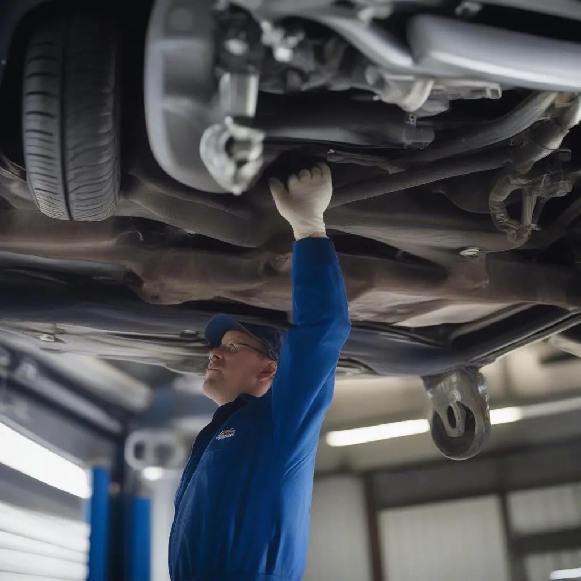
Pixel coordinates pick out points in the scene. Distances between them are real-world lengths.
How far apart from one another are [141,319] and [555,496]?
4.09m

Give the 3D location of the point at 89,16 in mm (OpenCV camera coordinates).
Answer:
(-297, -406, 977)

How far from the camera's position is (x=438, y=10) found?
0.84 meters

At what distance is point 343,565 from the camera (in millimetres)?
4918

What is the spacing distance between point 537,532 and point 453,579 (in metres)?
0.69

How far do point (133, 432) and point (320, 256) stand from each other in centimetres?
265

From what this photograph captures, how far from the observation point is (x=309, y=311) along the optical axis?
1205 mm

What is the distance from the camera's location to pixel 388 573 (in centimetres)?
489

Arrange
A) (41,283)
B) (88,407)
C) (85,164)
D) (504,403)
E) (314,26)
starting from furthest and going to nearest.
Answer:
1. (504,403)
2. (88,407)
3. (41,283)
4. (85,164)
5. (314,26)

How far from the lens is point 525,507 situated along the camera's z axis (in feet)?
15.6

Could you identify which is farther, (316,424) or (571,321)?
(571,321)

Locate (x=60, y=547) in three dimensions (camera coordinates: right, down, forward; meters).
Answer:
(-1.01, 1.12, 2.88)

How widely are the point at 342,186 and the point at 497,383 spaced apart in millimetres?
3329

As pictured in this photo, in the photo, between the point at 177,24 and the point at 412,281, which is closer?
the point at 177,24

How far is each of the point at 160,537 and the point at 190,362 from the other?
199 centimetres

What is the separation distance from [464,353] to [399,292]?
1.35 feet

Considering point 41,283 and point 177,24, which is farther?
point 41,283

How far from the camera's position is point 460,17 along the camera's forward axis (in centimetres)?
84

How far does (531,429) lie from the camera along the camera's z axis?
4707mm

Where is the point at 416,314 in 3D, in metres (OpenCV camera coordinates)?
(0.33, 0.06, 1.72)

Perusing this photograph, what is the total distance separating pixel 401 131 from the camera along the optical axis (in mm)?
1043

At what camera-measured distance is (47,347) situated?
177 cm

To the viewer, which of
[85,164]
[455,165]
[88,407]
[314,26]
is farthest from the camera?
[88,407]
